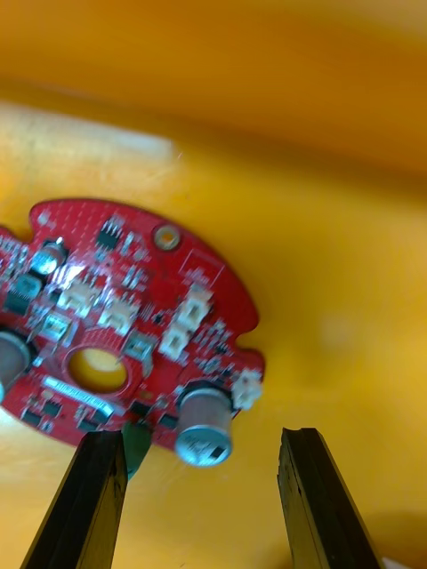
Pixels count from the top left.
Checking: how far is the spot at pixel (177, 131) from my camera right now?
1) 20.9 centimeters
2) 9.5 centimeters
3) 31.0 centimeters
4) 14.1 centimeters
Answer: 2
